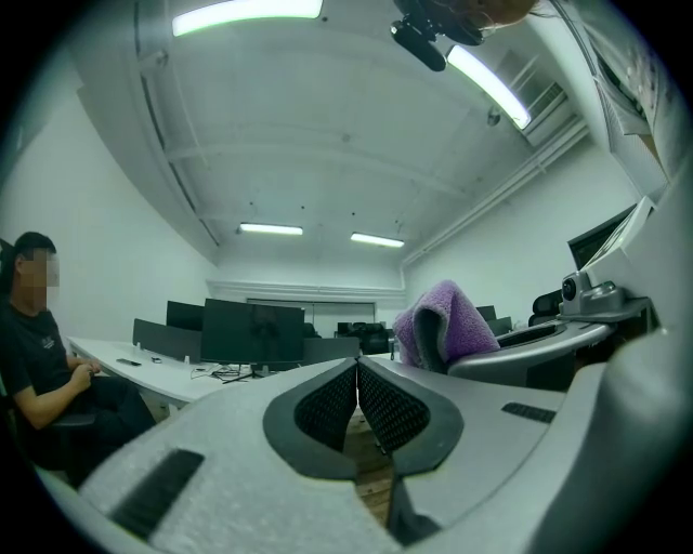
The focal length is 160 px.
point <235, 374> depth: 0.81 m
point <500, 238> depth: 2.22 m
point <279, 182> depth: 2.53 m
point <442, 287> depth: 0.10 m
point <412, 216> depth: 3.44 m
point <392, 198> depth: 2.98 m
